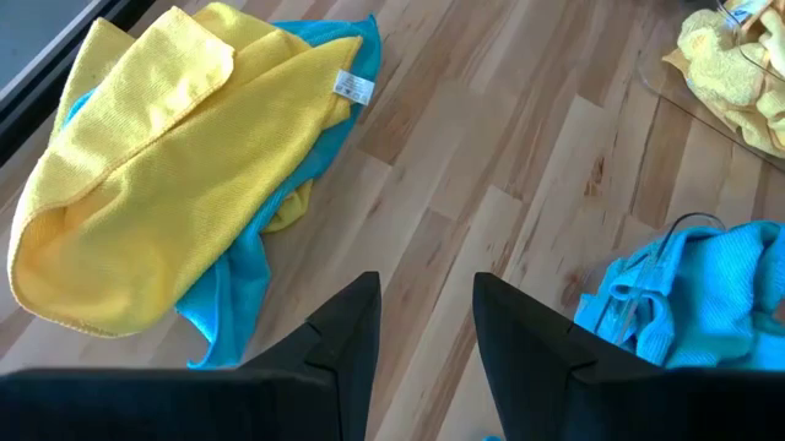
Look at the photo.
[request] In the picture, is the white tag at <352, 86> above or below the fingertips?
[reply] In the picture, the white tag at <352, 86> is above the fingertips.
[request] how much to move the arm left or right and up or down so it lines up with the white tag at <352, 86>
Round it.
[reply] Left: 2 inches, then up: 2 inches.
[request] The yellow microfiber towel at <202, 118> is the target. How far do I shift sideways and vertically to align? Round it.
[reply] Left: 6 inches, then up: 1 inch.
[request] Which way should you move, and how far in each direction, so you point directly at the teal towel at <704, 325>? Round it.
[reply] Right: 8 inches, then down: 4 inches.
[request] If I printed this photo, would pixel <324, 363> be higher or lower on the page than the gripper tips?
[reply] Pixel <324, 363> is lower in the photo.
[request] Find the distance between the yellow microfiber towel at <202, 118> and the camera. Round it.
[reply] Approx. 11 inches.
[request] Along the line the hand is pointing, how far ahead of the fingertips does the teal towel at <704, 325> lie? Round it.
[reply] Approx. 5 inches.
